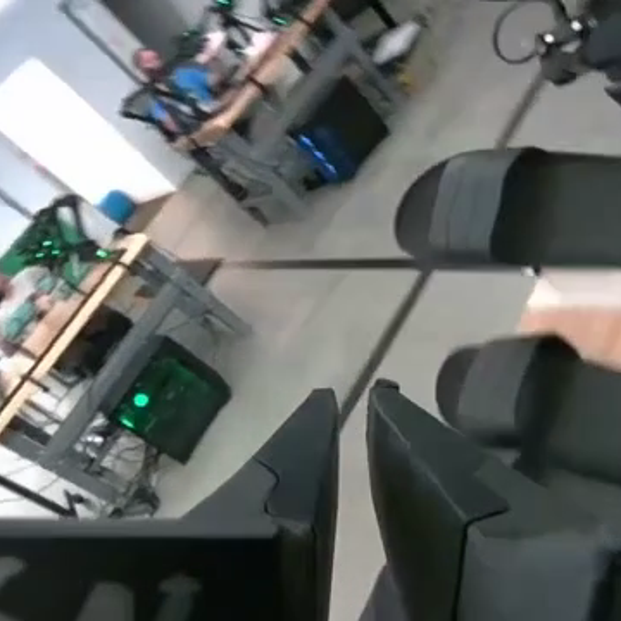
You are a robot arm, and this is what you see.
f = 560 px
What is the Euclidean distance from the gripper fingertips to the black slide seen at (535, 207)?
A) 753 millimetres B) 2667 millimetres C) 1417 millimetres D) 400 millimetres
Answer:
D
